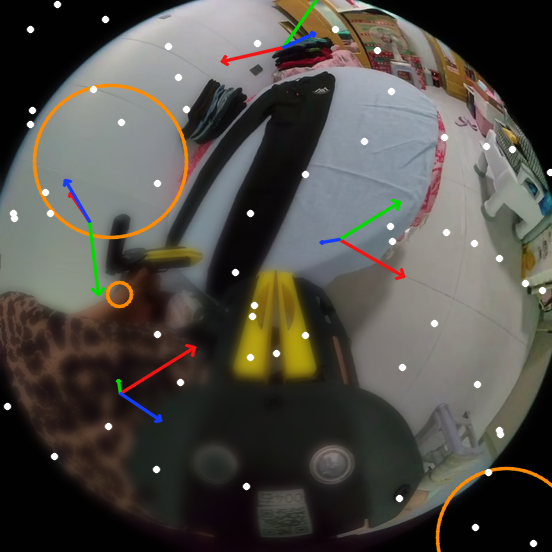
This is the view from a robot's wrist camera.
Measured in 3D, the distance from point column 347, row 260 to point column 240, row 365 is 249 mm.
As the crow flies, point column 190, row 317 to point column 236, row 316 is 857 mm.
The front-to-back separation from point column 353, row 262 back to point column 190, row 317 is 536 mm.
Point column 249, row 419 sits 39 mm from the camera.
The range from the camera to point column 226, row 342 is 69 mm.
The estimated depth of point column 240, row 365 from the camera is 60 mm.
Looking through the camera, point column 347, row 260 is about 255 mm away.
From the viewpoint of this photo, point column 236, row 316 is 82 mm away.
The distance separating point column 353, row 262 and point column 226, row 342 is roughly 258 mm.
